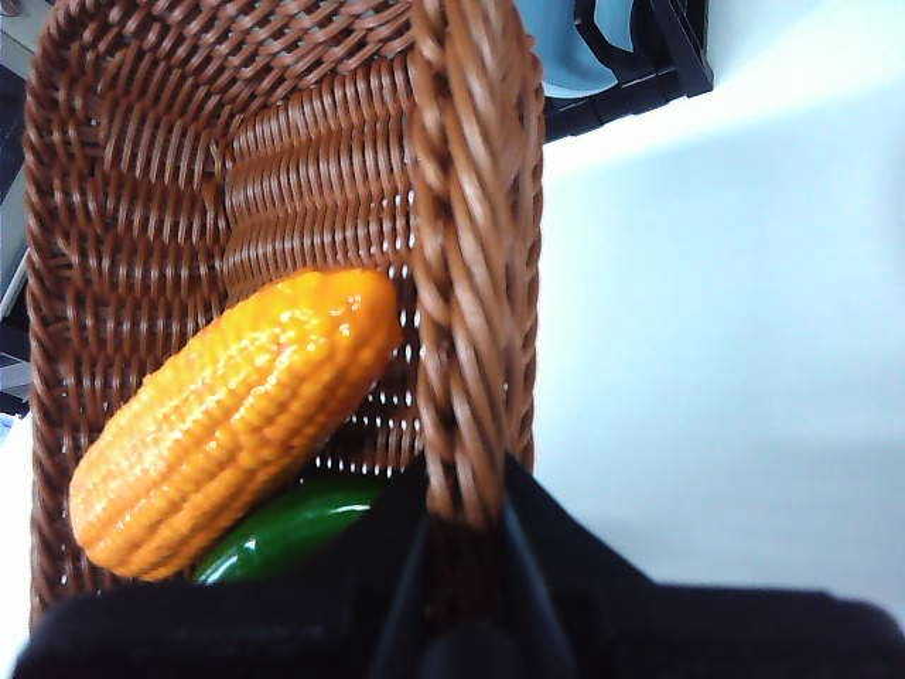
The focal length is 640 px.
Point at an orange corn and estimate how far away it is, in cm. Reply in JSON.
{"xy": [234, 423], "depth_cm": 15.5}
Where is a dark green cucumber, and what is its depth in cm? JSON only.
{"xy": [289, 526], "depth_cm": 16.2}
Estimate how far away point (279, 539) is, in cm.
16.1
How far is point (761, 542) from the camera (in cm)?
28.0
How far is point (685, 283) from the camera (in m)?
0.358
